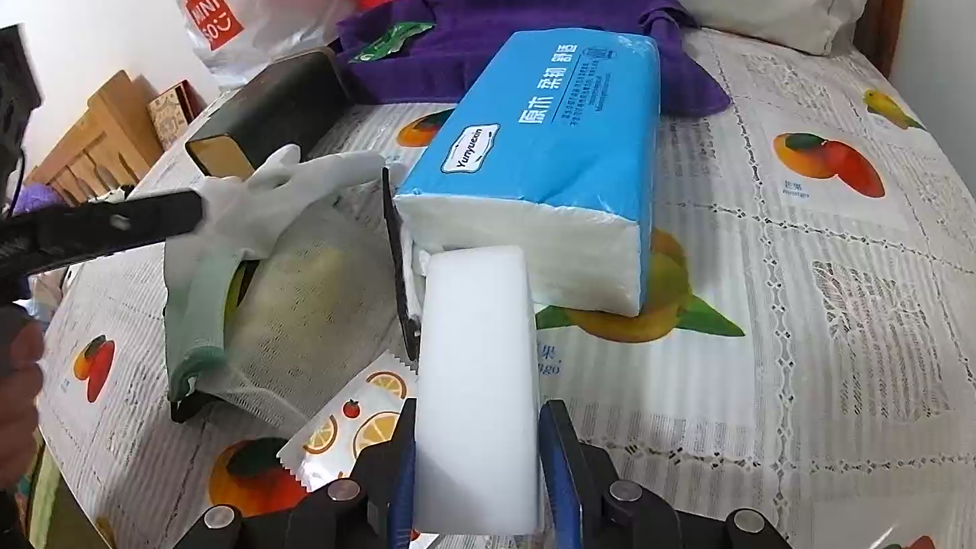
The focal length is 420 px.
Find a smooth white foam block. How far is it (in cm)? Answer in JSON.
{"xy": [477, 405], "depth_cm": 10.4}
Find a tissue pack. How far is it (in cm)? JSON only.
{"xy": [541, 161], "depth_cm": 13.4}
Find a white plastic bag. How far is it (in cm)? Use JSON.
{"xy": [256, 2], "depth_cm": 34.9}
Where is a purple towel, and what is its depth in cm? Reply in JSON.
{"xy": [443, 60], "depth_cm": 25.8}
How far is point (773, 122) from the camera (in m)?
0.209
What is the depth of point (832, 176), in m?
0.175
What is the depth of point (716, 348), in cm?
14.2
